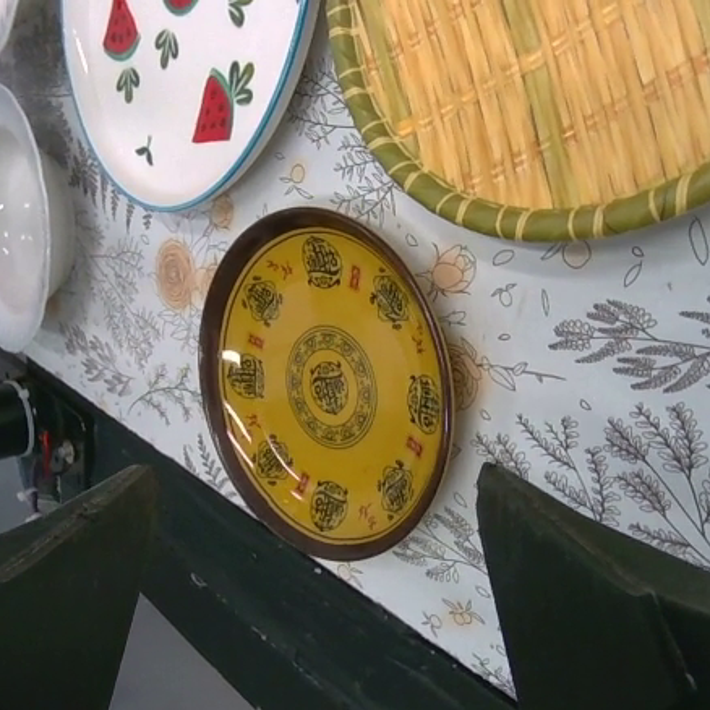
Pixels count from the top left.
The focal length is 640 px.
[INFO] end effector tip to the amber patterned plate located at (x=326, y=373) distance: 0.136m
[INFO] required lateral move for the yellow woven-look plate located at (x=535, y=120): right
[INFO] jaw tips to the yellow woven-look plate located at (x=535, y=120) forward along the gripper's axis: 0.103m
